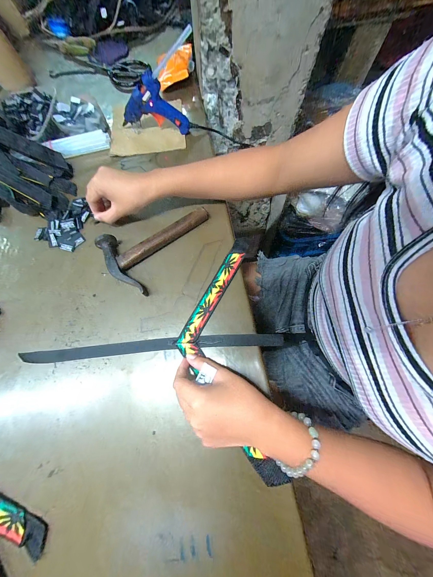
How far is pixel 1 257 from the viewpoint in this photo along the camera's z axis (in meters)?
0.358

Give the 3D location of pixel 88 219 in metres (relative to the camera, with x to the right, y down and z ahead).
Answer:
(-0.238, -0.127, 0.372)

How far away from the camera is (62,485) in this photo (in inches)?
9.55

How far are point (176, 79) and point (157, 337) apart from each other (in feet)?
1.992

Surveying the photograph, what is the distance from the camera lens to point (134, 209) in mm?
334

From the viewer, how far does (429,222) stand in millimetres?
151

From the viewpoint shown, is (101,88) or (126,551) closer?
(126,551)

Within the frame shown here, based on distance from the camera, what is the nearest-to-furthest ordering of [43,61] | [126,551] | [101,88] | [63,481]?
[126,551] < [63,481] < [101,88] < [43,61]

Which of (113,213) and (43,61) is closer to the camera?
(113,213)

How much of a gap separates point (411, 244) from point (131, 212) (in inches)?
14.18

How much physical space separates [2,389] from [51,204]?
1.017 feet

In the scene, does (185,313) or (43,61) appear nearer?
(185,313)

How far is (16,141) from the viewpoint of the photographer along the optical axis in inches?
14.22

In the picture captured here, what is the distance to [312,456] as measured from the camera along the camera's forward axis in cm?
20.3

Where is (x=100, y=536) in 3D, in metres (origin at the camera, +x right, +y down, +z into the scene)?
(-0.128, 0.271, 0.221)

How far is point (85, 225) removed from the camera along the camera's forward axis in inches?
14.61

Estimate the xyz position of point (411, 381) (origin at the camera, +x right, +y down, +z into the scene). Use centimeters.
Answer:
(16.1, 7.7, 16.6)

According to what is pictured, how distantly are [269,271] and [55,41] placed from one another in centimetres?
89.6

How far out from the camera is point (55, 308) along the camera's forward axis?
1.043 feet

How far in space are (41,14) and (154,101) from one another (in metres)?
0.603

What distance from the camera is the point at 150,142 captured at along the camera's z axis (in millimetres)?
438

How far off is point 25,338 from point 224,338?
299 mm

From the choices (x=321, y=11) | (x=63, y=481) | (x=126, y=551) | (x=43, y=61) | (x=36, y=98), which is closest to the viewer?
(x=126, y=551)
